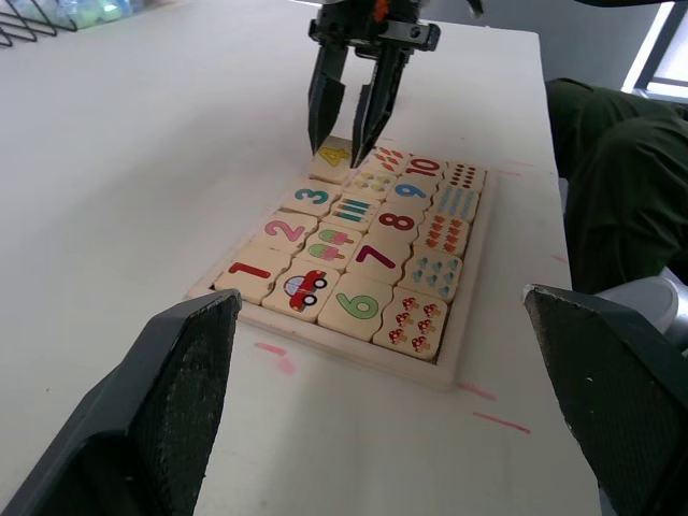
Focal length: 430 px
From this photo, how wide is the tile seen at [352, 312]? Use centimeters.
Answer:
Roughly 2.6 centimeters.
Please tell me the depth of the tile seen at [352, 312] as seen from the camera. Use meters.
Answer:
Roughly 0.201 meters.
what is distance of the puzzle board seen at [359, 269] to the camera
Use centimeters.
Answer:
Roughly 22.4 centimeters.
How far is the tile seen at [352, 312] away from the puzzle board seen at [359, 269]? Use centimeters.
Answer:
Roughly 3.0 centimeters.
